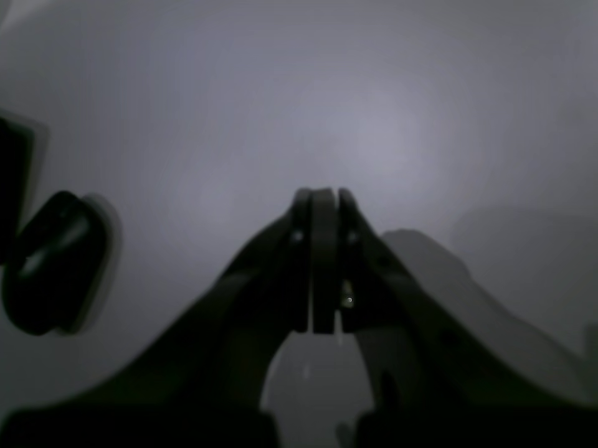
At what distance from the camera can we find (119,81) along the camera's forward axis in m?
0.256

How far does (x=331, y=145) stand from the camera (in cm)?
17.2

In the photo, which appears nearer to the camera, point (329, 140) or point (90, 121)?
point (329, 140)

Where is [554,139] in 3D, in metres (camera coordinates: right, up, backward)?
(0.097, 0.032, -0.122)

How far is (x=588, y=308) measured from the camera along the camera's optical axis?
0.379ft

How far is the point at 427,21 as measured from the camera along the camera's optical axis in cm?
14.7

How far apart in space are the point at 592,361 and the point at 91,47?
363 millimetres

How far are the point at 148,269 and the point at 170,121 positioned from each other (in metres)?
0.101

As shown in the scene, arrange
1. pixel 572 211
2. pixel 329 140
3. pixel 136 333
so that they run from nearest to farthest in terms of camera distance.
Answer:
1. pixel 572 211
2. pixel 329 140
3. pixel 136 333

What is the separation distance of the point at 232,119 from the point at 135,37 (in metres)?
0.113

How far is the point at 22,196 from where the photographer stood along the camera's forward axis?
31.4cm

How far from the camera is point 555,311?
0.121m

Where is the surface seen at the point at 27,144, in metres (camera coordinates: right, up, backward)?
(-0.239, 0.070, -0.314)

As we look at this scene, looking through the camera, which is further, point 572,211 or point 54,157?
point 54,157

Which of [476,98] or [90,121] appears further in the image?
[90,121]

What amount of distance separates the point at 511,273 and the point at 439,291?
1.16 inches

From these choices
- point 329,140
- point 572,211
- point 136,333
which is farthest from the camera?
point 136,333

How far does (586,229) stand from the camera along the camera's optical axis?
11.6 cm

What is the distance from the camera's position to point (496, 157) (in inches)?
5.22

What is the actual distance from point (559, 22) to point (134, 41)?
256 millimetres

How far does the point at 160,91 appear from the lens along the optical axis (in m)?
0.235

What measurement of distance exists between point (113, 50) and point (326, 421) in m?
0.290

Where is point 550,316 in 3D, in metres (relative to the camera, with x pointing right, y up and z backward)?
(0.096, -0.035, -0.122)
